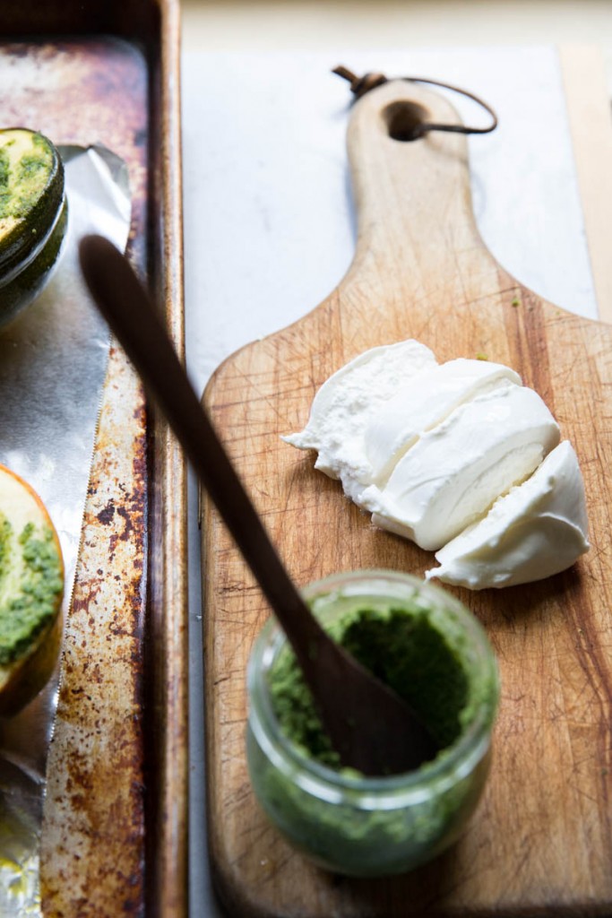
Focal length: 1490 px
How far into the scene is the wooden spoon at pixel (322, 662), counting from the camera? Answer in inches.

around 16.8 in

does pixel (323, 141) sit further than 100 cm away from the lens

no

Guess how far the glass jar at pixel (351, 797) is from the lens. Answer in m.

around 0.400 m

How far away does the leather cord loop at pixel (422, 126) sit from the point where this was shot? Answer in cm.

around 62.8 cm

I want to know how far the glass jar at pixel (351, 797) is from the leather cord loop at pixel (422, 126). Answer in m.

around 0.326 m

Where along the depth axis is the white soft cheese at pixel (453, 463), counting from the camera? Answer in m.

around 0.494 m

